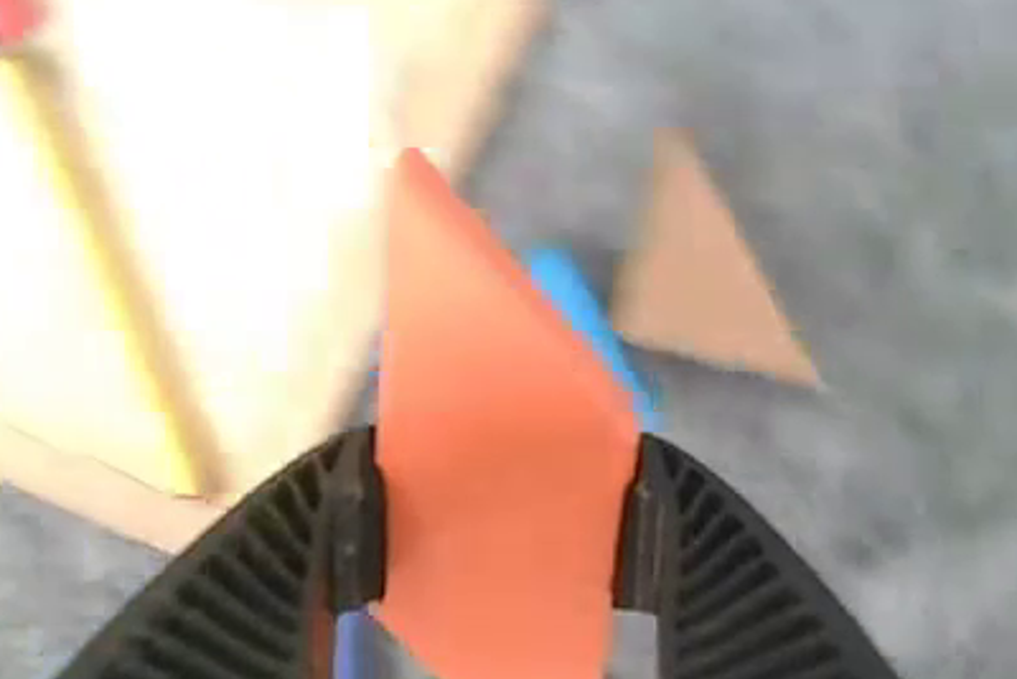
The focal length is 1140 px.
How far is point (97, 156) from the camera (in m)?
0.168
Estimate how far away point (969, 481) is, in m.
0.199
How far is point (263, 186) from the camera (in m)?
0.172
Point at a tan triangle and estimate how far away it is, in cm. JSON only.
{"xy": [708, 293], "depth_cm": 18.3}
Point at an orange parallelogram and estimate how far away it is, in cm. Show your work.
Location: (502, 548)
Opposite edges: (378, 469), (630, 486)
Span in pixels = sqrt((630 - 378)**2 + (486 - 469)**2) = 253 px
Actual span ~ 2.6 cm
Distance from the camera = focal length * actual span / span in pixels = 1140 * 2.6 / 253 = 11.7 cm
